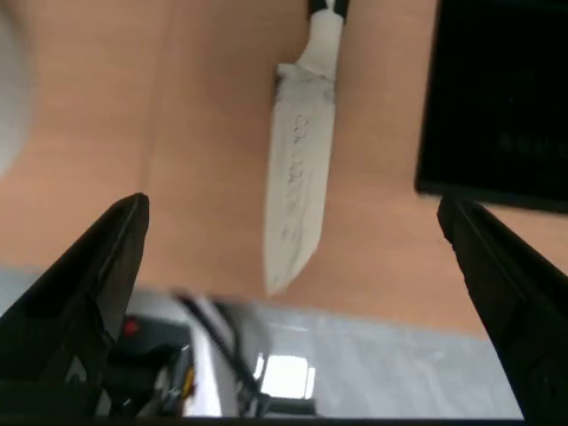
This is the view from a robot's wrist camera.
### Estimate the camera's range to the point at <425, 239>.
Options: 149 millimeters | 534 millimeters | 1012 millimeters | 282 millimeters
282 millimeters

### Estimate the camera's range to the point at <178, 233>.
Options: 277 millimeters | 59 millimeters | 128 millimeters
277 millimeters

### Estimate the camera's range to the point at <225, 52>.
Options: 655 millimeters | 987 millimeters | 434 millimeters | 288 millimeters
288 millimeters

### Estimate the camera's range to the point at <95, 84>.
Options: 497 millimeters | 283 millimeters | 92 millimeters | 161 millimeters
283 millimeters

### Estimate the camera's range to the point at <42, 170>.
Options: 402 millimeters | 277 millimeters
277 millimeters

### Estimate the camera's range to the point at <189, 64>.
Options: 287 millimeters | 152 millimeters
287 millimeters

